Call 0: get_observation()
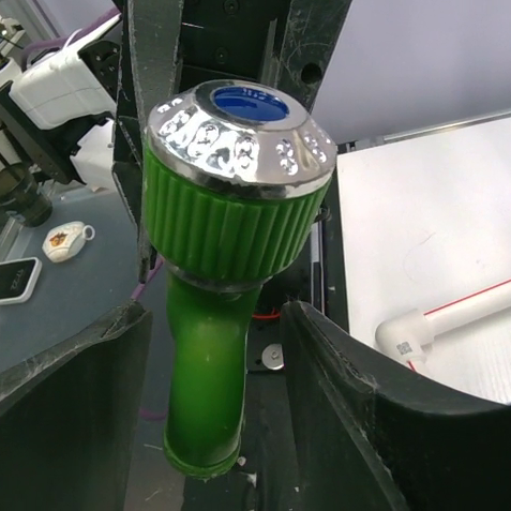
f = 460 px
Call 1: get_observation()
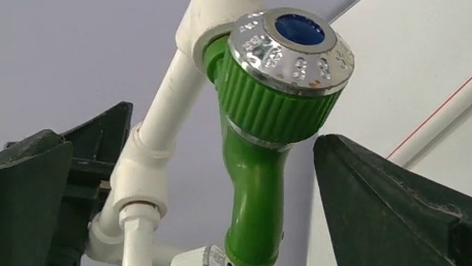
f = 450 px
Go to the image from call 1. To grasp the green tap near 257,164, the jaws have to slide right.
